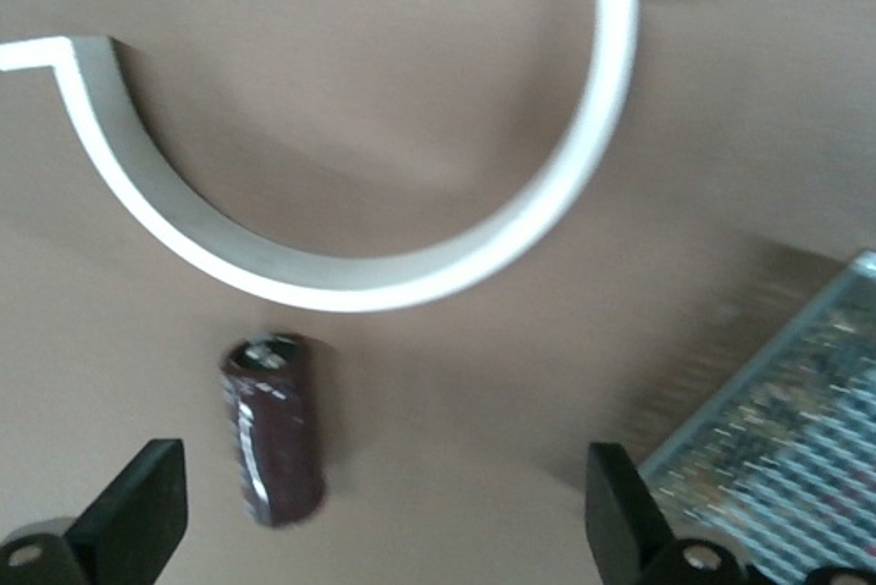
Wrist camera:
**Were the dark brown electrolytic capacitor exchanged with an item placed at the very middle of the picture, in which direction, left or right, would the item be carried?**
left

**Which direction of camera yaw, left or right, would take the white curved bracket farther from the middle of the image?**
right

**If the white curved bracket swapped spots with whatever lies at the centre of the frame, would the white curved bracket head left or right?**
right

